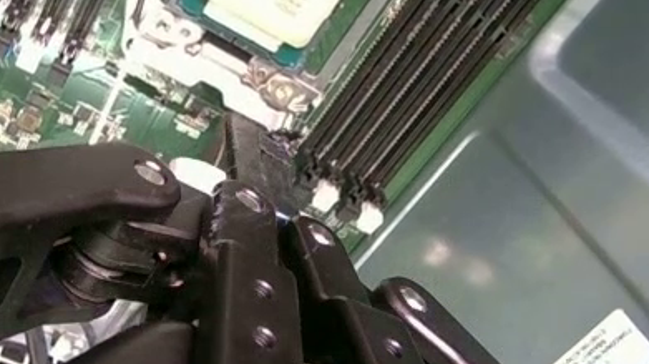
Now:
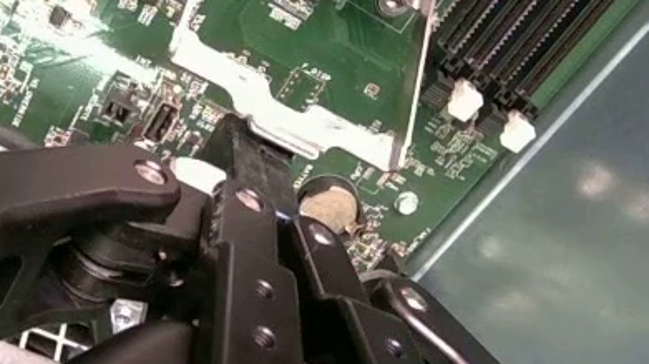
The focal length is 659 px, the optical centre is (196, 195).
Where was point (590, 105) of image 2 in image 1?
[428, 197]
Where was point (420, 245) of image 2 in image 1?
hidden
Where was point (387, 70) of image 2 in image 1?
hidden
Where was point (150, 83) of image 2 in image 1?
hidden
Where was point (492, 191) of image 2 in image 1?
[361, 258]
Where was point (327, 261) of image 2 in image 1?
on the gripper
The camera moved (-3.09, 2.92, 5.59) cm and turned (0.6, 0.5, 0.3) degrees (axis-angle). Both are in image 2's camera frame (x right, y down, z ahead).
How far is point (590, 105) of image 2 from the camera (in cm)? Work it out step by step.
In image 1: (428, 197)
Lens distortion: small
With the camera's turn undone = (428, 197) rotated by (-0.6, -0.5, -0.3) degrees = (422, 203)
Shift in x = 422 - 590 = -168 px
Pixels from centre = 422 - 196 = 226 px
Depth = (focal length * move right - pixels from centre * move ahead) / shift = (659 * (-3.09) - 226 * 5.59) / (-168) = (-2036.31 - 1263.34) / (-168) = -3299.65 / (-168) = 19.6 cm
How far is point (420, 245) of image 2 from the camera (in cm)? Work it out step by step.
In image 1: hidden, so can't triangulate
Depth by eye ~ 23.1 cm
